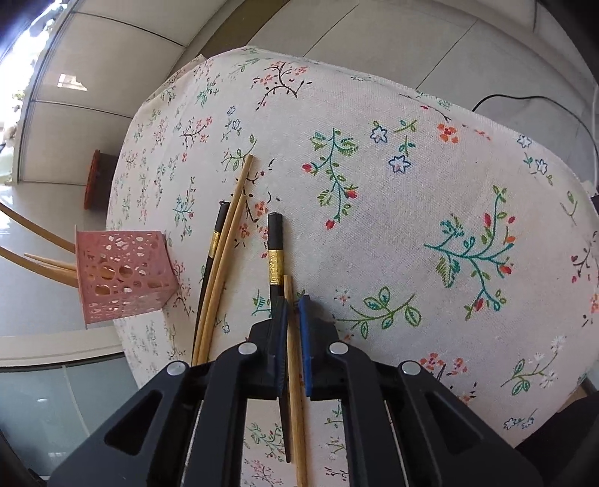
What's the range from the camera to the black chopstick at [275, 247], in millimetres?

131 mm

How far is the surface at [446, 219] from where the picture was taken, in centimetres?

8.4 cm

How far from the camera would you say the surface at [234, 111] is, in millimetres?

159 mm

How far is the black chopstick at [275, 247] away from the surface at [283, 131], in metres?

0.073 m

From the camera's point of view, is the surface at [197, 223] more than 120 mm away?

yep

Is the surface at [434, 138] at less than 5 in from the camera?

yep

